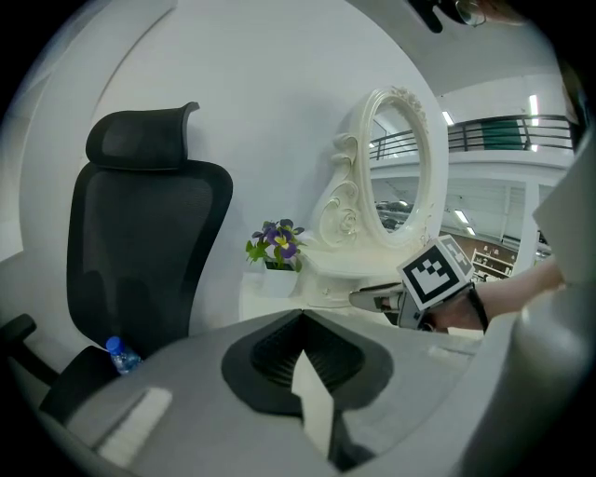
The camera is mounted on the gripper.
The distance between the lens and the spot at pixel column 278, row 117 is 324mm.
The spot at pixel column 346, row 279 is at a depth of 266mm.
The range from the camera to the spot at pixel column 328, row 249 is 374mm.
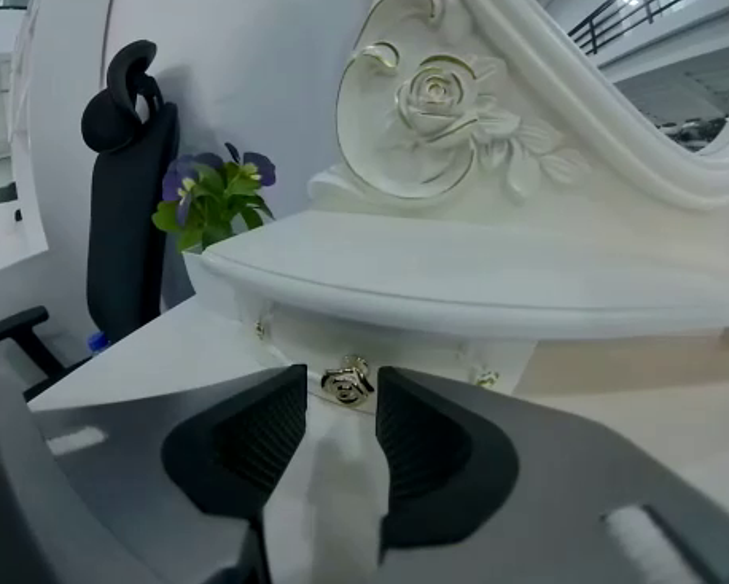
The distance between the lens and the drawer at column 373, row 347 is 113mm.
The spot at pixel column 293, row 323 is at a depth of 117mm.
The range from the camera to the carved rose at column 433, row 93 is 131mm.
